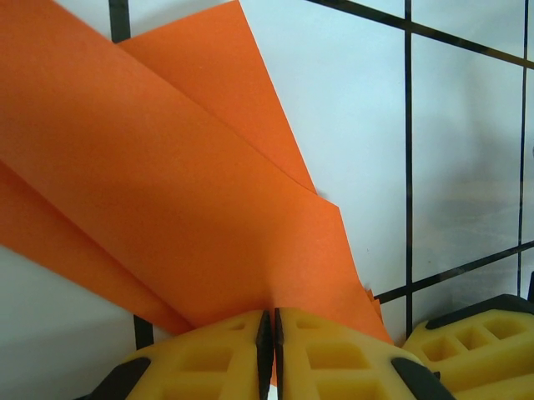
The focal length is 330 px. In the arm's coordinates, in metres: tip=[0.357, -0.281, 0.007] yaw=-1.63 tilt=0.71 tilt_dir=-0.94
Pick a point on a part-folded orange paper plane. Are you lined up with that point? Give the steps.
Part-folded orange paper plane: at (156, 185)
Going straight down, the gripper lands at: (267, 320)
Gap right in the image: about -0.033 m
Gap up in the image: about 0.038 m
Image right, in the arm's axes = (cos(yaw), sin(yaw)) = (cos(-1.63), sin(-1.63)) = (-0.059, -0.998)
Image up, in the arm's axes = (-sin(yaw), cos(yaw)) = (0.998, -0.059)
Move = gap right * image right + gap up * image up = -0.033 * (-0.059, -0.998) + 0.038 * (0.998, -0.059) = (0.040, 0.031) m
New position = tip + move = (0.357, -0.281) + (0.040, 0.031) = (0.397, -0.250) m
Length of the move = sqrt(0.040^2 + 0.031^2) = 0.051 m
Lined up (within 0.02 m)? 0.051 >= 0.02, so no
